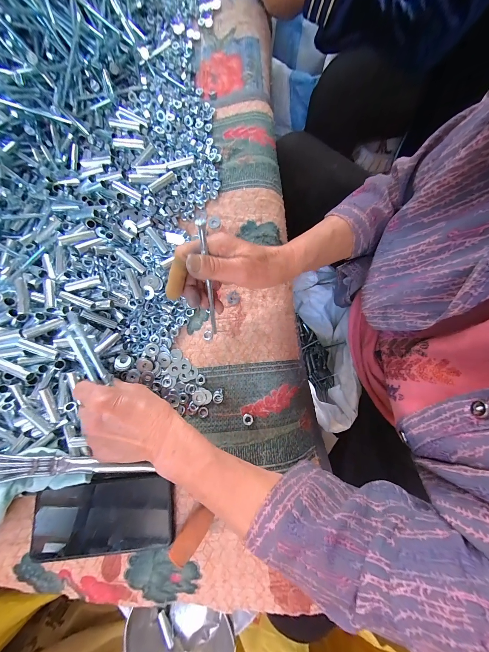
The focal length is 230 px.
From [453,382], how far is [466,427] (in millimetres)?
47

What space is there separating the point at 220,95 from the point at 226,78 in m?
0.039

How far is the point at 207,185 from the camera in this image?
0.361 m

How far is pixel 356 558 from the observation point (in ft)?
0.611

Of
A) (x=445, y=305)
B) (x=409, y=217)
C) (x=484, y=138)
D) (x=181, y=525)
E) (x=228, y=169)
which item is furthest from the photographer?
(x=228, y=169)

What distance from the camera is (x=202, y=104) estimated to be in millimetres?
380

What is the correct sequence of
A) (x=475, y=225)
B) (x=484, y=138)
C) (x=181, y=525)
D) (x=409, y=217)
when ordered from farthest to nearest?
(x=181, y=525)
(x=409, y=217)
(x=475, y=225)
(x=484, y=138)

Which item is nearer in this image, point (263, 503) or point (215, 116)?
point (263, 503)

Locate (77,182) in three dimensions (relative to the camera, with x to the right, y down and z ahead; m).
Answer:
(-0.251, -0.216, 0.350)

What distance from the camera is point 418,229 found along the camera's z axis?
0.785ft

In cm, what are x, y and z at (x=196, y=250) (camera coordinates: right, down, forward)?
(-4.8, -7.6, 23.5)

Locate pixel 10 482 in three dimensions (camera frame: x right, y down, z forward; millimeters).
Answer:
(-260, 173, 258)

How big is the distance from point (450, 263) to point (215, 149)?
0.361 meters

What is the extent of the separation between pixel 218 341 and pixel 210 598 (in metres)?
0.317

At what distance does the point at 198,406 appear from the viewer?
0.310m

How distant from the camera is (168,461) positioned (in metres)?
0.234

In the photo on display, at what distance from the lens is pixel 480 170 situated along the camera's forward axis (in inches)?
7.02

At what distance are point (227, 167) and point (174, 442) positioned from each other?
39.3 centimetres

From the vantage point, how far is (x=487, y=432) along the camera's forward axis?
161 mm

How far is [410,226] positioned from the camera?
0.247 metres

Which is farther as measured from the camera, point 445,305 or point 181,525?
point 181,525

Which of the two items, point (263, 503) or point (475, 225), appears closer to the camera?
point (475, 225)

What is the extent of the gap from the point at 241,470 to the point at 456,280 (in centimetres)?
25.7
